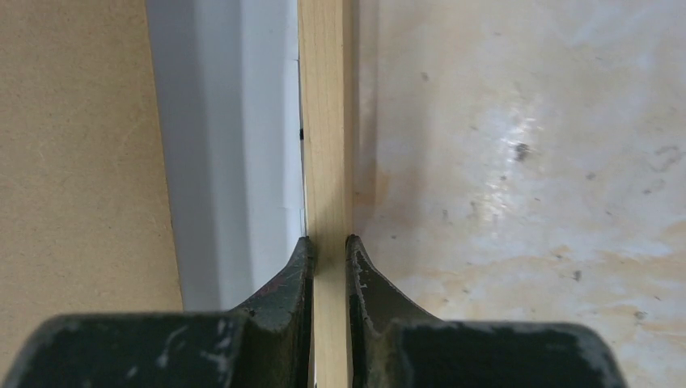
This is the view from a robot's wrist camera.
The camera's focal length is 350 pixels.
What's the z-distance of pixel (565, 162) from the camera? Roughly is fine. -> The depth of pixel (565, 162) is 12 cm.
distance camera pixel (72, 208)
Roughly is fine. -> From where the picture was taken, pixel (72, 208) is about 17 cm away.
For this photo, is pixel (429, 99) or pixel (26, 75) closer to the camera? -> Comparing pixel (429, 99) and pixel (26, 75), the smaller distance from the camera belongs to pixel (429, 99).
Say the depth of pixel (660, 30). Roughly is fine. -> The range from the camera to pixel (660, 30) is 11 cm.
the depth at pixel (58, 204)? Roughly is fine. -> Pixel (58, 204) is at a depth of 17 cm.
